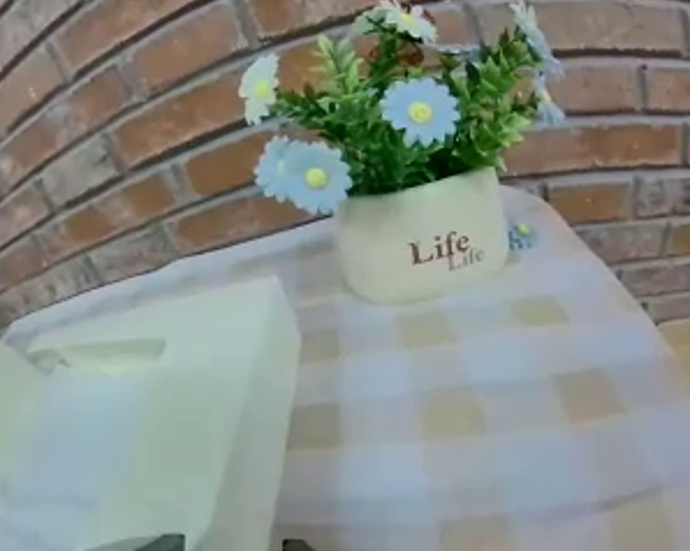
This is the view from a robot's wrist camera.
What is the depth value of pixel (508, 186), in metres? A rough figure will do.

~0.37 m.

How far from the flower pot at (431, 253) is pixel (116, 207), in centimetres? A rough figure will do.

~35 cm.

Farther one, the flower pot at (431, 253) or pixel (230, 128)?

Pixel (230, 128).

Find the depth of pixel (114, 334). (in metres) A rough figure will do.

~0.20 m.

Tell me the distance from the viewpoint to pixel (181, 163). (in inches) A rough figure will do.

~14 in.

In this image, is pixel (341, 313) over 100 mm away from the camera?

Yes.

